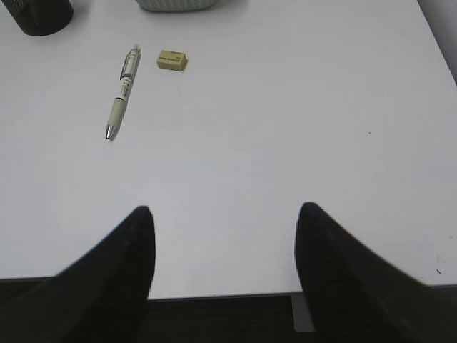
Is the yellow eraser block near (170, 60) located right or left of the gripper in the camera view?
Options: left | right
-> left
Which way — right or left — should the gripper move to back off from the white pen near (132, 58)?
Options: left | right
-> right
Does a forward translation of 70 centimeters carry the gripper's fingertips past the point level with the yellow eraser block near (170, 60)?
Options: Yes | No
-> Yes
